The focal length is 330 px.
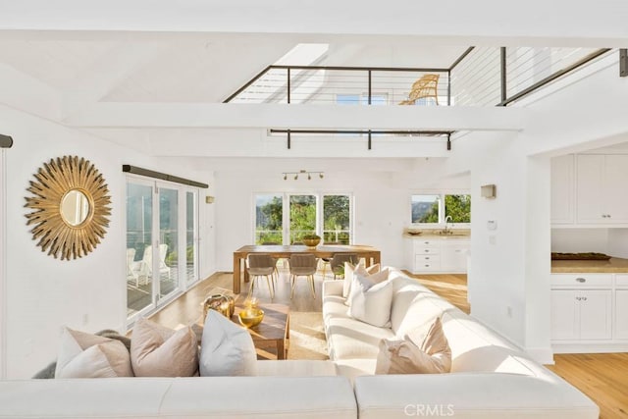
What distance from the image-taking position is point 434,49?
7.48m

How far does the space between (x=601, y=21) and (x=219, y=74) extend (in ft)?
13.3

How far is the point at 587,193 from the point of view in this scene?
3523mm

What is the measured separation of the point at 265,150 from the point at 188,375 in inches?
144

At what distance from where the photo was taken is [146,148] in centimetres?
456

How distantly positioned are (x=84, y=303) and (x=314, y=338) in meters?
2.40

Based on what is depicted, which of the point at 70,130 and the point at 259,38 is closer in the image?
the point at 259,38

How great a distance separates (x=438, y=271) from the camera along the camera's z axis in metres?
7.39

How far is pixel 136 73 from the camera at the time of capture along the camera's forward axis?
3.55m

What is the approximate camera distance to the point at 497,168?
12.1 ft

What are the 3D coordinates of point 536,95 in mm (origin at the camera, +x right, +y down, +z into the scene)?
(2062, -1056, 3066)

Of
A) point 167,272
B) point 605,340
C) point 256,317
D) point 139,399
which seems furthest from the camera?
point 167,272

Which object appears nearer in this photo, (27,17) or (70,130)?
(27,17)

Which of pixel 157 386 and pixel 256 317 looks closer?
pixel 157 386

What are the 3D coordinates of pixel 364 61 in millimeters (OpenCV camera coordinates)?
(1266, -3712, 8281)

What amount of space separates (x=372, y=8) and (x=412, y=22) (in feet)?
0.65

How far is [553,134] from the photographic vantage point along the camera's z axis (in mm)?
2816

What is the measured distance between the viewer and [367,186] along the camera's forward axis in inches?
314

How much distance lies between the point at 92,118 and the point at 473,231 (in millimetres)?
4419

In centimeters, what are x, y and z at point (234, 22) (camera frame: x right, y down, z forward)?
(-37, -86, 152)

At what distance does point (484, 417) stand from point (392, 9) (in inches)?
70.4

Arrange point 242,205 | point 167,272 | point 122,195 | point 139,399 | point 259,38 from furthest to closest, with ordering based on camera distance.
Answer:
point 242,205, point 167,272, point 122,195, point 259,38, point 139,399

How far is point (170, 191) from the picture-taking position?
556 centimetres
